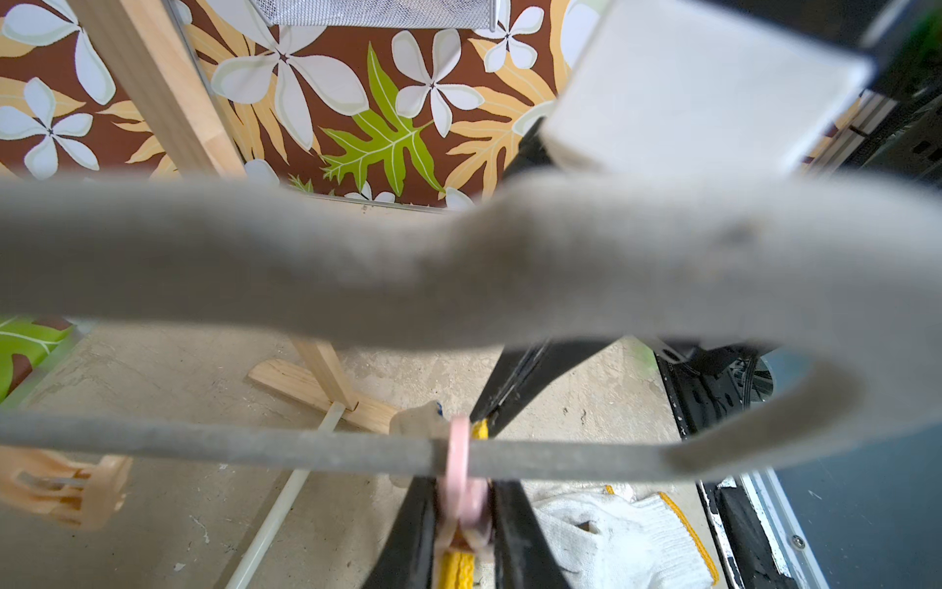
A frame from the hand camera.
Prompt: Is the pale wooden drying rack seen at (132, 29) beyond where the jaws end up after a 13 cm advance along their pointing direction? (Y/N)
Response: N

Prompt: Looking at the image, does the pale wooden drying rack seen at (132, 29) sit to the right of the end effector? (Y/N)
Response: N

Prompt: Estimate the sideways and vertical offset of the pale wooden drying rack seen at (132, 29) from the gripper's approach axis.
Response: 10.2 cm left, then 10.9 cm up

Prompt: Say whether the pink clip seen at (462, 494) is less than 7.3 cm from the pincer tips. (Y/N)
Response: Y

